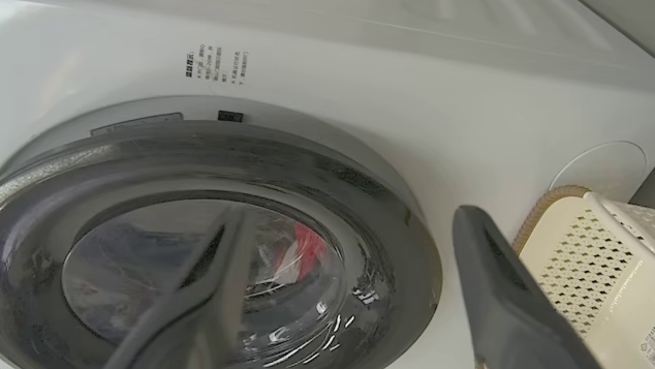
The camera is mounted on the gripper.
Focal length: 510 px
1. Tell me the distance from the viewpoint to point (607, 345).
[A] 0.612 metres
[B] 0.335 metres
A
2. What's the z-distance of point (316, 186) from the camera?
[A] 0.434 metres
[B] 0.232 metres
A
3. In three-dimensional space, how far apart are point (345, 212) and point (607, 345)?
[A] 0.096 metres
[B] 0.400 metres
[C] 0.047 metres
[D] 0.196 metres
B
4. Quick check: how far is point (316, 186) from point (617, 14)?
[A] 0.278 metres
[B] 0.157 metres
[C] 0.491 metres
C
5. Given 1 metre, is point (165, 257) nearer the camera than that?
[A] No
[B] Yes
B
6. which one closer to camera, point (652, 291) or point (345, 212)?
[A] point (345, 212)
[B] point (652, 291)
A
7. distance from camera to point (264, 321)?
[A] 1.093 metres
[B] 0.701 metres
B
